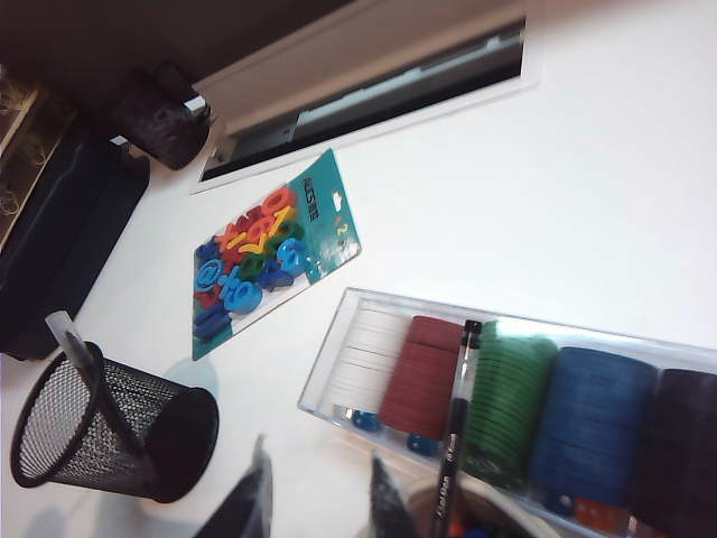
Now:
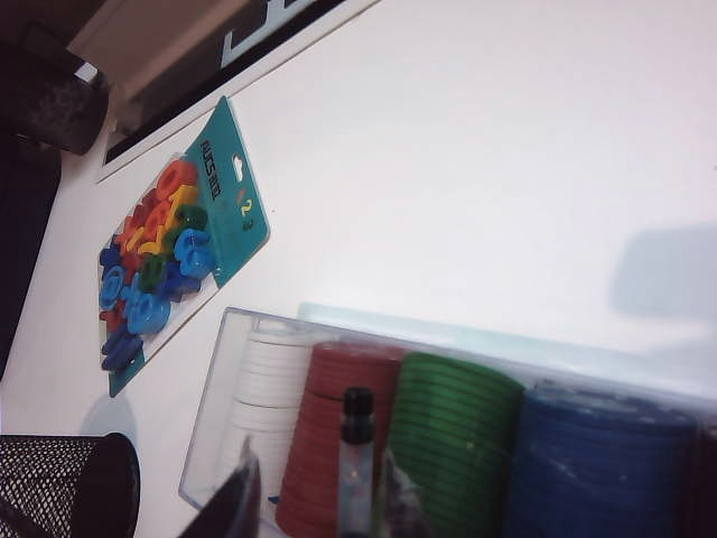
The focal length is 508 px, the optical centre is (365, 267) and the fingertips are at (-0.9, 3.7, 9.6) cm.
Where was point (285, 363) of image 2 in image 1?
[388, 326]
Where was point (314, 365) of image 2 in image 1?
[415, 326]
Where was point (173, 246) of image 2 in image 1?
[275, 249]
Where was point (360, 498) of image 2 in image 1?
[468, 381]
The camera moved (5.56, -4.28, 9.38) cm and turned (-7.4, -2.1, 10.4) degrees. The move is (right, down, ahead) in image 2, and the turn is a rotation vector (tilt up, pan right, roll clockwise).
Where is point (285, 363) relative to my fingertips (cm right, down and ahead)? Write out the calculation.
Same point in image 1: (388, 326)
Lens distortion: small
Without the rotation = (388, 326) rotated by (7.4, 2.1, -10.4) degrees = (411, 254)
Shift in x = 411 - 285 = 126 px
Pixels from centre = 411 - 365 = 46 px
Depth = (focal length * move right - pixels from centre * move ahead) / shift = (508 * 5.56 - 46 * 9.38) / 126 = (2824.48 - 431.48) / 126 = 2393 / 126 = 19.0 cm
Right of the camera = (x - centre x) * depth / focal length = (285 - 365) * 19.0 / 508 = -3.0 cm
Down from the camera = (y - centre y) * depth / focal length = (363 - 267) * 19.0 / 508 = 3.6 cm
Offset = (right, down, depth) - fingertips = (-3.0, 3.6, 19.0) - (-0.9, 3.7, 9.6) = (-2.1, -0.1, 9.4) cm
Would closing now pinch that exact spot? no
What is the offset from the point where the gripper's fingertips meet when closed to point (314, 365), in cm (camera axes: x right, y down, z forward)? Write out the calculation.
Same point in image 1: (415, 326)
Lens distortion: small
Without the rotation = (415, 326) rotated by (7.4, 2.1, -10.4) degrees = (437, 249)
Shift in x = 437 - 314 = 123 px
Pixels from centre = 437 - 365 = 72 px
Depth = (focal length * move right - pixels from centre * move ahead) / shift = (508 * 5.56 - 72 * 9.38) / 123 = (2824.48 - 675.36) / 123 = 2149.12 / 123 = 17.5 cm
Right of the camera = (x - centre x) * depth / focal length = (314 - 365) * 17.5 / 508 = -1.8 cm
Down from the camera = (y - centre y) * depth / focal length = (365 - 267) * 17.5 / 508 = 3.4 cm
Offset = (right, down, depth) - fingertips = (-1.8, 3.4, 17.5) - (-0.9, 3.7, 9.6) = (-0.9, -0.3, 7.9) cm
Would closing now pinch that exact spot? no
